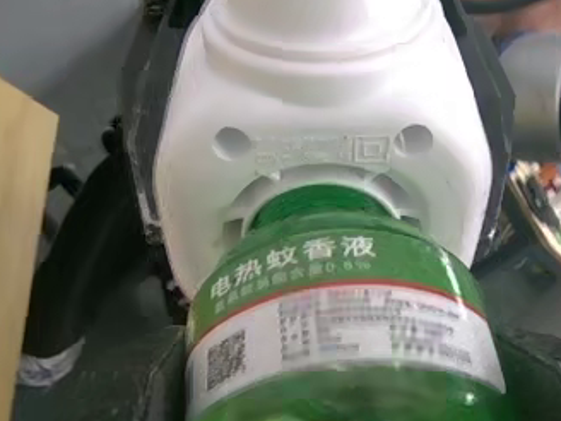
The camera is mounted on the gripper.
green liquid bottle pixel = (x=344, y=394)
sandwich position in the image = can't see any sandwich
